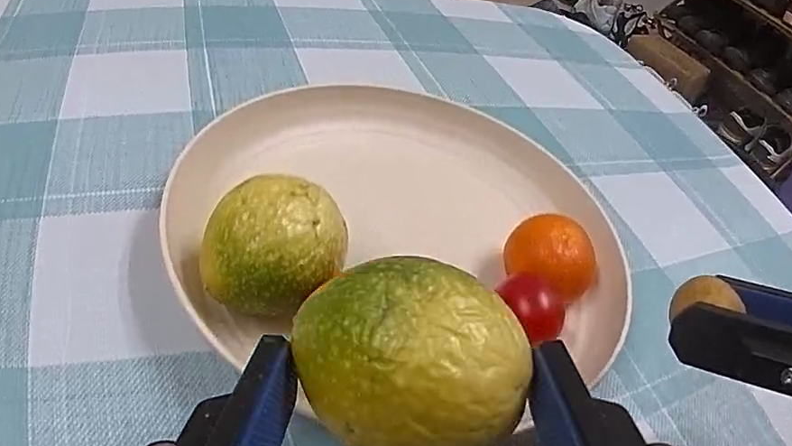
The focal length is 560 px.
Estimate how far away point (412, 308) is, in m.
0.103
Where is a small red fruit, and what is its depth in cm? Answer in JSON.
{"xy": [529, 293], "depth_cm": 19.9}
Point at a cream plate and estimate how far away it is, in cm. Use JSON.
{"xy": [424, 175], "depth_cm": 28.0}
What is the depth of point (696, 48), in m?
1.530
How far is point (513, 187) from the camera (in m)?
0.285
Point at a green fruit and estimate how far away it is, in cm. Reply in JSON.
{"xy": [414, 363], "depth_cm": 9.8}
